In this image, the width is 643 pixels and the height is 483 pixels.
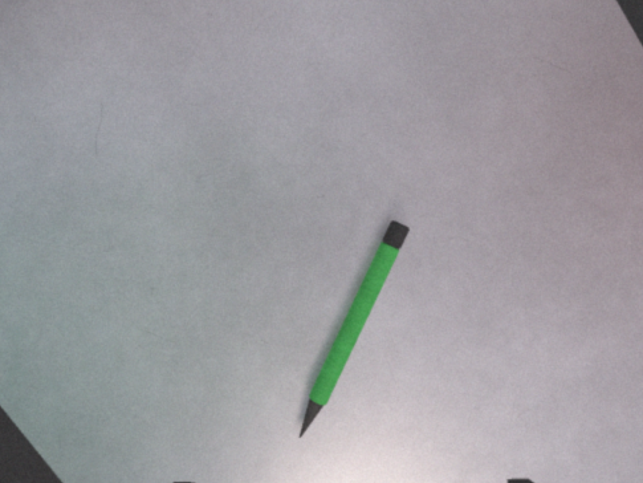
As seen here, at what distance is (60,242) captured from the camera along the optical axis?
26.0cm

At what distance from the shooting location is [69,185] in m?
0.26

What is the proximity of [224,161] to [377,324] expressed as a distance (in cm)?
10.9

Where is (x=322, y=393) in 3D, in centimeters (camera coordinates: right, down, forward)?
(0.1, 7.4, 26.1)

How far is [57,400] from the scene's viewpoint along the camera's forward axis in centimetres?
26.8

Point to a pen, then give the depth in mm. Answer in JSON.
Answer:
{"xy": [354, 320], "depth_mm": 258}

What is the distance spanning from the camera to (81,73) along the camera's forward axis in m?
0.25

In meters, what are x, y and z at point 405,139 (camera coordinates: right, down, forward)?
(0.040, -0.048, 0.259)

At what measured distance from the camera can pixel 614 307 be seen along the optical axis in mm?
271

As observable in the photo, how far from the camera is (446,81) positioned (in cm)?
25.7

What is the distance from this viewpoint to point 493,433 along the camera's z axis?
276 mm

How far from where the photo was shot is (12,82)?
25.1 centimetres
